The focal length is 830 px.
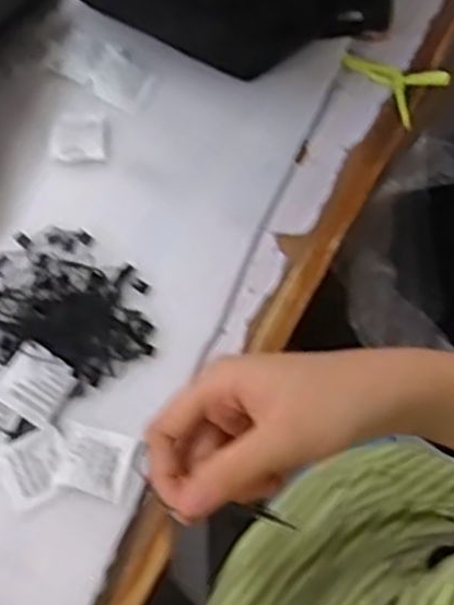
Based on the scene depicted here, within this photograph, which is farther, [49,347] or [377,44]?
[377,44]

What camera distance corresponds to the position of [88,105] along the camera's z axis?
1.903 ft

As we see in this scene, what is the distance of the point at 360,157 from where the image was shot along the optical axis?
595 millimetres

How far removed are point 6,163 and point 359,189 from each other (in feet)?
0.811

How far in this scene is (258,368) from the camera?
0.396m

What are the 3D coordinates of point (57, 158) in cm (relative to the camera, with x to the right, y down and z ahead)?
(-11.7, -9.9, 56.3)

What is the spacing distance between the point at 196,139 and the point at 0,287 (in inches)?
6.85

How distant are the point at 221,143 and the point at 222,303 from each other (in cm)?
12.2

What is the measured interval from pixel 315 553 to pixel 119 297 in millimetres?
196

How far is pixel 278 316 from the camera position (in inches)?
21.81

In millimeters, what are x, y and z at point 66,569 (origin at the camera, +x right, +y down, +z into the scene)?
(-93, 153, 484)

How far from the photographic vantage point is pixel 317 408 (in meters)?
0.382

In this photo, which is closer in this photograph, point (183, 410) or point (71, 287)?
point (183, 410)

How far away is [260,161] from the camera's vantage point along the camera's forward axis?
0.591 meters

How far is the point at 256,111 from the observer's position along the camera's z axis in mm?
597

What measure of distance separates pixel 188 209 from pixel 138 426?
156 millimetres

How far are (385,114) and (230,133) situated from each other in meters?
0.116

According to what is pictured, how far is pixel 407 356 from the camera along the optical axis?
403 millimetres

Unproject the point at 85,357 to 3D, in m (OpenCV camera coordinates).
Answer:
(-0.087, 0.034, 0.513)

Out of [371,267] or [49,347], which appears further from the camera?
[371,267]

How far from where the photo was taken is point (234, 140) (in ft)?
1.942

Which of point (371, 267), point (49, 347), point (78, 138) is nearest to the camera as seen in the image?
point (49, 347)

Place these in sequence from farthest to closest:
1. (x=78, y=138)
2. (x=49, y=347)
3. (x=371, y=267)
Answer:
1. (x=371, y=267)
2. (x=78, y=138)
3. (x=49, y=347)
